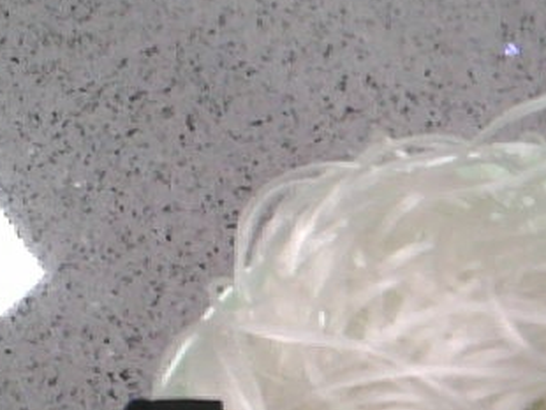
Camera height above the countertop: 21.1 centimeters
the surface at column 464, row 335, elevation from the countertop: 3.0 centimeters
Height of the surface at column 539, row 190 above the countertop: 2.7 centimeters
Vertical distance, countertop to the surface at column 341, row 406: 3.6 centimeters
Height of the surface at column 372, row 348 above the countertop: 3.4 centimeters
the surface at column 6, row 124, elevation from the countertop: 0.0 centimeters
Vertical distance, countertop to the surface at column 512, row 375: 2.9 centimeters
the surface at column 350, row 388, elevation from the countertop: 3.6 centimeters
